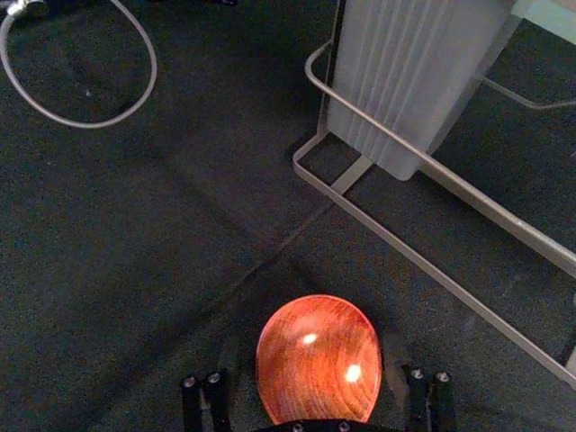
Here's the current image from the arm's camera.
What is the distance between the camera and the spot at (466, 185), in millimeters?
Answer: ~151 millimeters
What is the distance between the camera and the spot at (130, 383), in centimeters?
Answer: ~18.4 centimeters
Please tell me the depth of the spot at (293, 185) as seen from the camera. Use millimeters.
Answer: ~236 millimeters
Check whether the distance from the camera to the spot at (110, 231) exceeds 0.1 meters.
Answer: yes
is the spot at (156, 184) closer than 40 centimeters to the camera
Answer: yes
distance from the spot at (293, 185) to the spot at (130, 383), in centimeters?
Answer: ~14.8 centimeters
